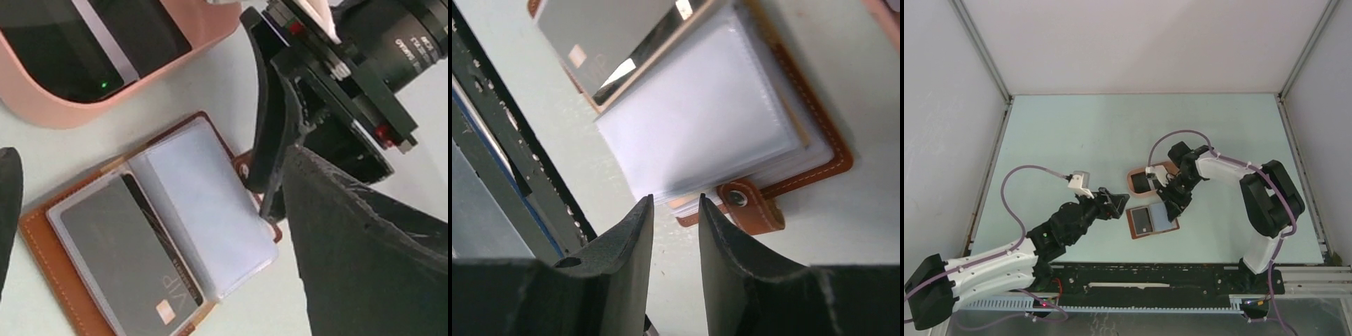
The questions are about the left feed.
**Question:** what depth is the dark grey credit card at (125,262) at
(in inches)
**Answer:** 11.1 in, roughly.

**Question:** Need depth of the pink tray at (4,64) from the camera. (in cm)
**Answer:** Its depth is about 26.8 cm.

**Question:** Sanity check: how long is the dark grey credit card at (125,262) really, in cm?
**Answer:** Best guess, 8.7 cm.

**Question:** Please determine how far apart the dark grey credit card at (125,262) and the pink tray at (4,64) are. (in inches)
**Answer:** It comes to 4.8 in.

